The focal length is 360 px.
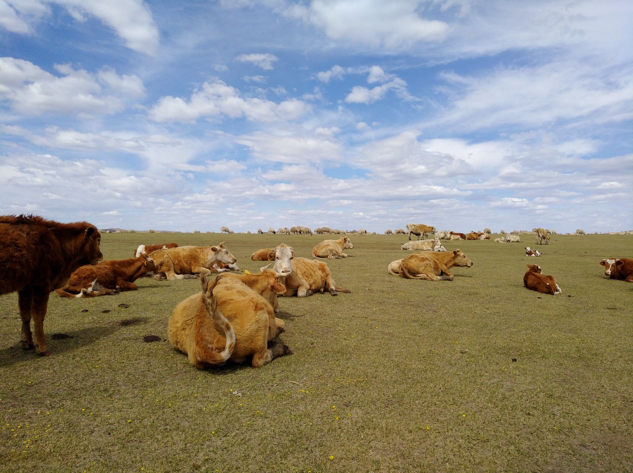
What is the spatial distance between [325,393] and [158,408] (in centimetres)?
187

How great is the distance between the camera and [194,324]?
205 inches

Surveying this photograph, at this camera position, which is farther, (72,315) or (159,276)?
(159,276)

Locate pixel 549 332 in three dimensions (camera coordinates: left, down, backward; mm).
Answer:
(-4545, 1881, -7055)

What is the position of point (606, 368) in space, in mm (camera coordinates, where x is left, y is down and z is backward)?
(-4251, 1942, -5297)

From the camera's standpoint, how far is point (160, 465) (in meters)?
3.03

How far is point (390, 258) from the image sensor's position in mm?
22375

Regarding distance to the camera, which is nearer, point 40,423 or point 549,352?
point 40,423

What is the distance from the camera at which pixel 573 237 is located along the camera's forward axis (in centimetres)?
5712

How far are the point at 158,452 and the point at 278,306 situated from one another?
5.05 meters

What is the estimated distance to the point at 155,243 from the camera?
33.9m

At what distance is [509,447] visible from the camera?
3391 millimetres

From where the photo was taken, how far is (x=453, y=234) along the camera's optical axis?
48312mm

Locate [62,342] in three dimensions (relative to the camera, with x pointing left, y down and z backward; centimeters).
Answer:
(417, 175, -594)

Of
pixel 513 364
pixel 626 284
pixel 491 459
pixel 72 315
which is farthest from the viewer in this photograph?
pixel 626 284

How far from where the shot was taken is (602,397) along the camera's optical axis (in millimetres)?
4391

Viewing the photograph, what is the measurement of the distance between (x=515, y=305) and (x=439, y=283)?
3676 millimetres

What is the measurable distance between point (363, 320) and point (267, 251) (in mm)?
12416

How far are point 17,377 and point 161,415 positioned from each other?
229 cm

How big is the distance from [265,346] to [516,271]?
1474 cm

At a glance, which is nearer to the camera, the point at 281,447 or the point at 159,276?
the point at 281,447

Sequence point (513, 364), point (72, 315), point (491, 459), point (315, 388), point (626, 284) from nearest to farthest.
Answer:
point (491, 459) < point (315, 388) < point (513, 364) < point (72, 315) < point (626, 284)

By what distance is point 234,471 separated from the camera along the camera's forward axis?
2.99m
